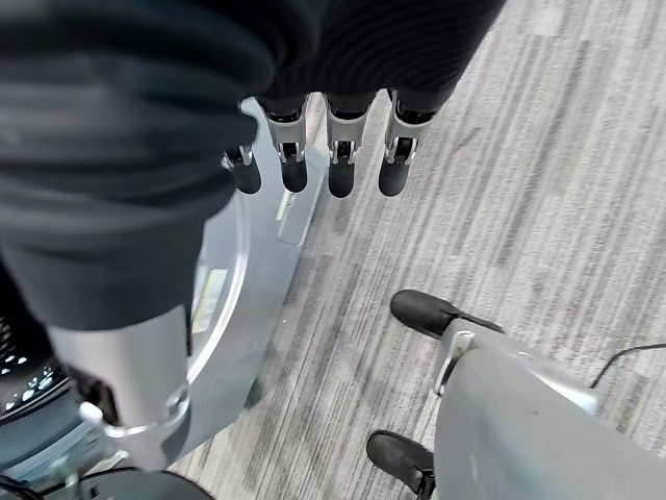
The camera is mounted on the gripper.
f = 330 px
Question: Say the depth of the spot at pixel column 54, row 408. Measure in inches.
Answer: 12.2in

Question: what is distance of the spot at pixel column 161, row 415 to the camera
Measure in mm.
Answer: 80mm

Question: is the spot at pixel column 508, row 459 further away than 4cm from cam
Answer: Yes

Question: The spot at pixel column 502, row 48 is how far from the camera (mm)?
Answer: 554mm

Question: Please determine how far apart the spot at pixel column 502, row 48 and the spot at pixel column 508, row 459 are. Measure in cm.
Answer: 67.3cm

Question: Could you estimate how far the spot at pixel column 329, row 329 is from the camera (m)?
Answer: 0.623m

